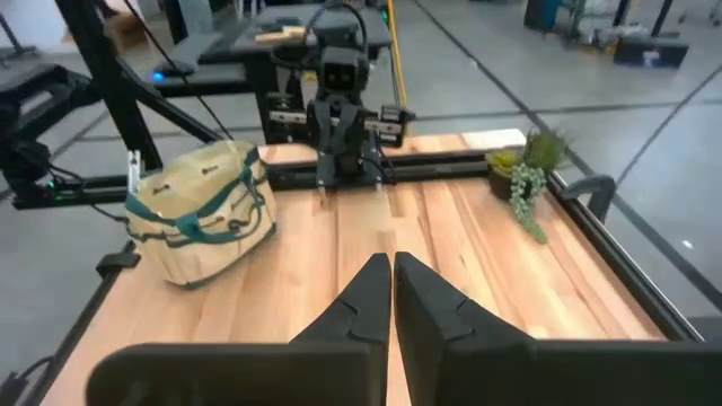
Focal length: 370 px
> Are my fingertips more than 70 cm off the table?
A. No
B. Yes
A.
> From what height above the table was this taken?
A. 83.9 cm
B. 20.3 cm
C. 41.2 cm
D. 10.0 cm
C.
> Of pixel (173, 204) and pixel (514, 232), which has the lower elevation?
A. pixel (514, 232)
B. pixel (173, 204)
A.
